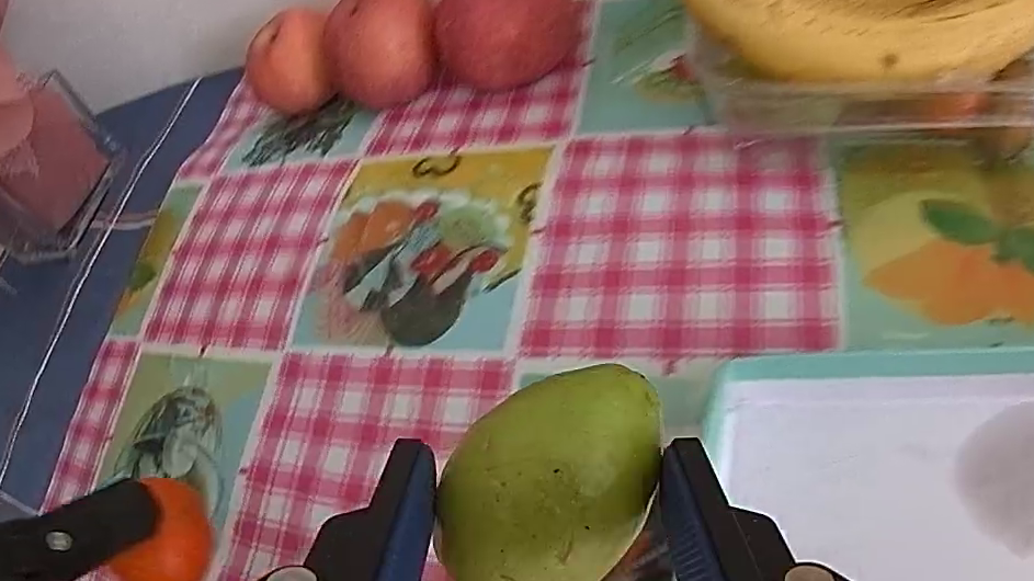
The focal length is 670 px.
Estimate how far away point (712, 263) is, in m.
0.26
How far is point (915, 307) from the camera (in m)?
0.22
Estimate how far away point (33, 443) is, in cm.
34.3
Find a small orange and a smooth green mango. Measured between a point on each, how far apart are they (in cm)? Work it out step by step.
Small orange: pixel (169, 562), depth: about 16.6 cm
Smooth green mango: pixel (546, 488), depth: about 10.9 cm
Offset in the image plane: about 12.1 cm
Depth offset = 16.6 - 10.9 = 5.7 cm
Total distance = sqrt(offset in the image plane^2 + depth offset^2) = sqrt(12.1^2 + 5.7^2) = 13.4 cm
